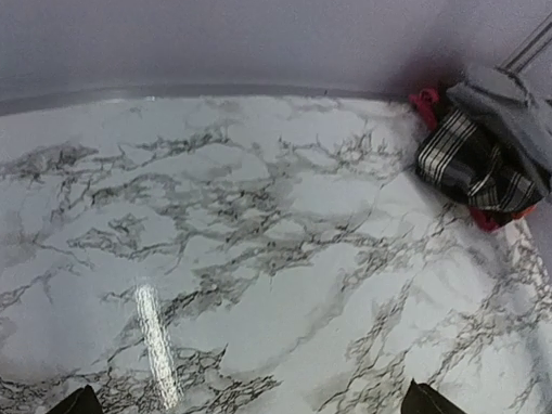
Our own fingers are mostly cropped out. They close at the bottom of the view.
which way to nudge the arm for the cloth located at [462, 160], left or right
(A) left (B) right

B

